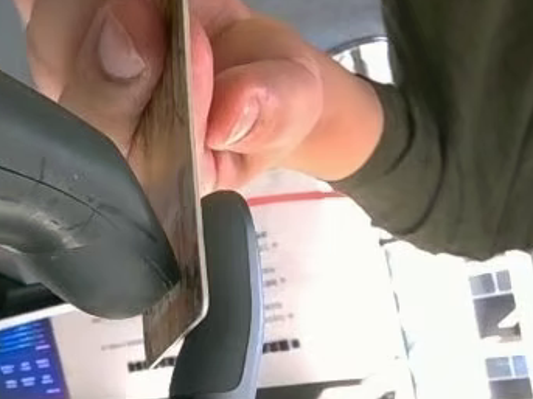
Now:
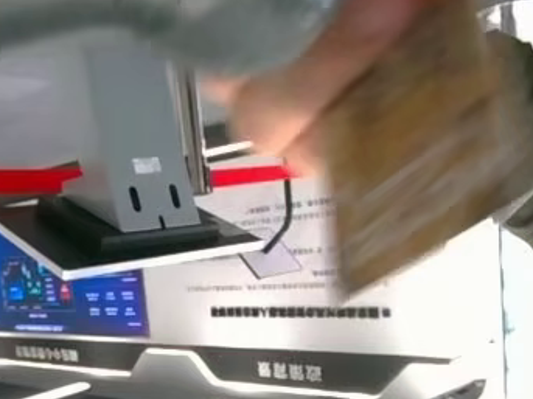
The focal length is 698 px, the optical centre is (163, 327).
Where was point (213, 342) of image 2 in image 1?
[134, 397]
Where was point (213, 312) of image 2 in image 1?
[130, 368]
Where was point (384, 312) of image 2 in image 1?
[293, 344]
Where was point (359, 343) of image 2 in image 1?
[275, 377]
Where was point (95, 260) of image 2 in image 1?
[2, 313]
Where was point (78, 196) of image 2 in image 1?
out of view
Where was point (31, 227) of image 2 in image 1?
out of view
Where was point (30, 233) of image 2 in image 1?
out of view
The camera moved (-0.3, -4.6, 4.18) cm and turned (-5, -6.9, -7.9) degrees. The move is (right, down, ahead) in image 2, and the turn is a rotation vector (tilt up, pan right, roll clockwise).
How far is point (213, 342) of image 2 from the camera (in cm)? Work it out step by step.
Match in image 1: (134, 397)
Lens distortion: small
Without the rotation = (134, 397) rotated by (5, 6.9, 7.9) degrees = (213, 337)
Disparity in y = 337 - 342 = -5 px, too small to triangulate
Estimated depth ≈ 785.8 cm
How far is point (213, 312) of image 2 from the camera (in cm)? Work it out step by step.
Match in image 1: (130, 368)
Lens distortion: small
Without the rotation = (130, 368) rotated by (5, 6.9, 7.9) degrees = (213, 308)
Disparity in y = 308 - 312 = -4 px, too small to triangulate
Estimated depth ≈ 783.4 cm
